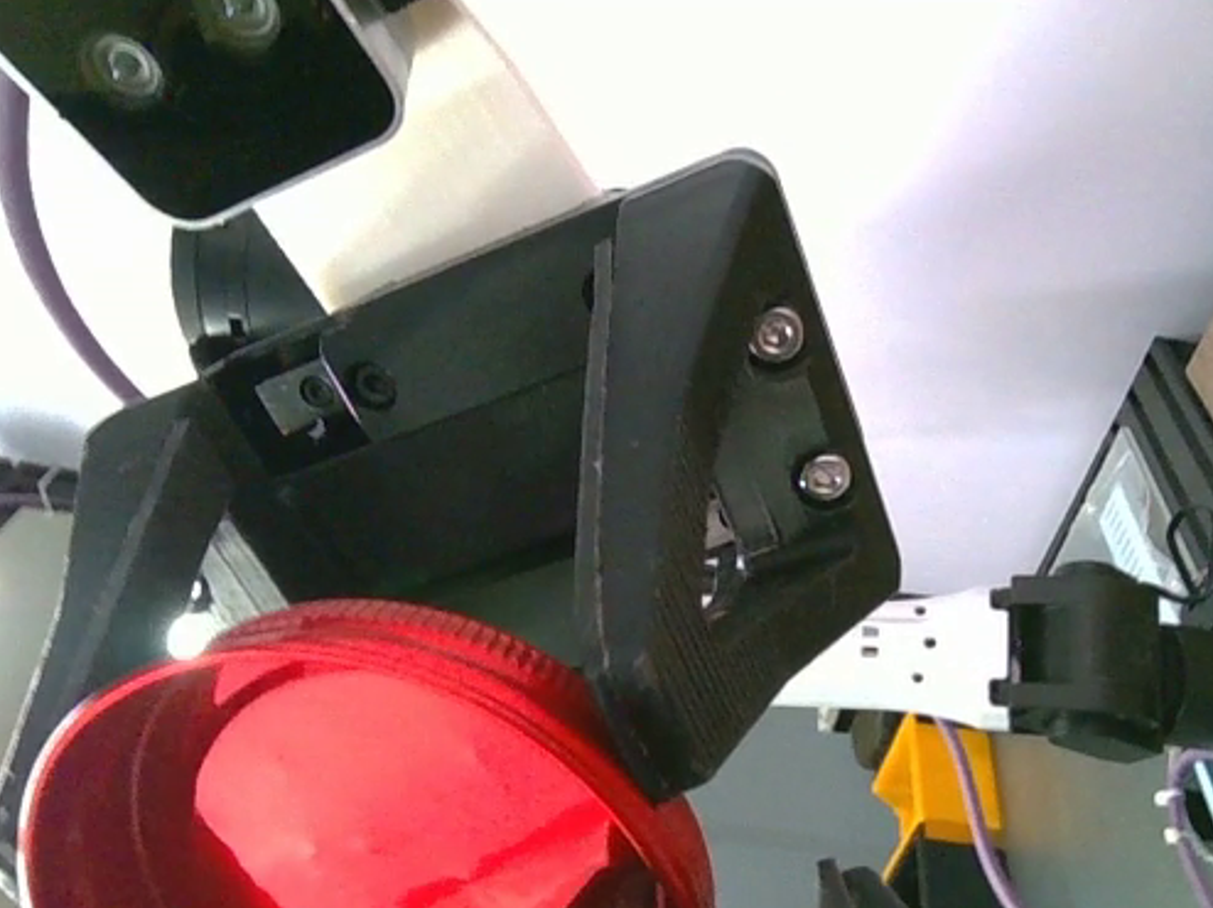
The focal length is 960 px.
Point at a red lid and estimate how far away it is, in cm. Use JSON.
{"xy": [305, 840], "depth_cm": 10.1}
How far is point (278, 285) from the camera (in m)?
0.212
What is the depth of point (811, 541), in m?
0.136
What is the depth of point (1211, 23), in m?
0.555
